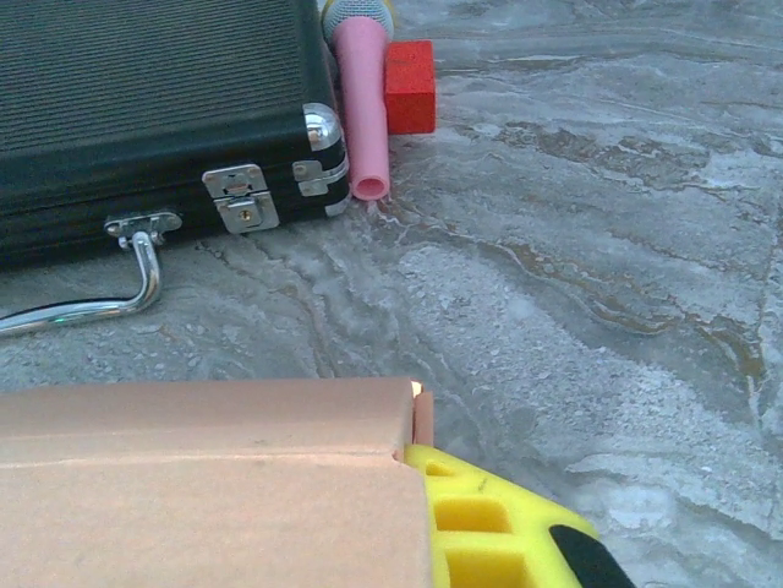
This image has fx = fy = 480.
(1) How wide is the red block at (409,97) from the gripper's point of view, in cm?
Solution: 2.9 centimetres.
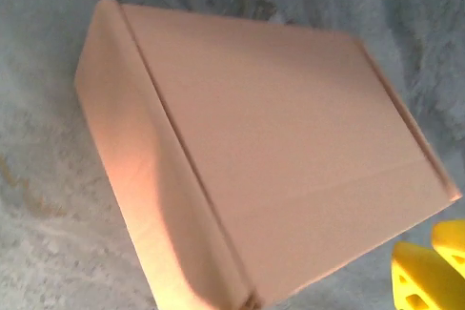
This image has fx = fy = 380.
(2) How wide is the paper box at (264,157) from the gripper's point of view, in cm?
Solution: 9.9 centimetres.
